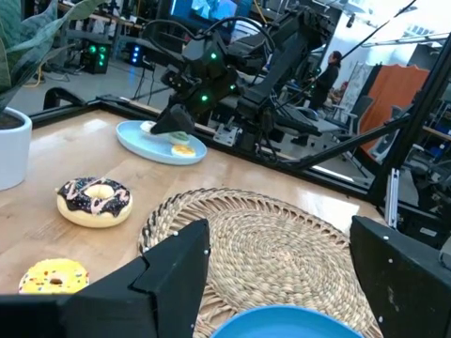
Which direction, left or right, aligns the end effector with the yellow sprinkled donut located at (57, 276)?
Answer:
left
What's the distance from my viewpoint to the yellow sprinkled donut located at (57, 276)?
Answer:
about 256 mm
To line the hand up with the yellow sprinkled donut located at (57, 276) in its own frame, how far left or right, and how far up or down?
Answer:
left 174 mm, then down 115 mm
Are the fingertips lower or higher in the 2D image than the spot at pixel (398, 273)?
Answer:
higher
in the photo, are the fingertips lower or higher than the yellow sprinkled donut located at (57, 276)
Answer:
higher
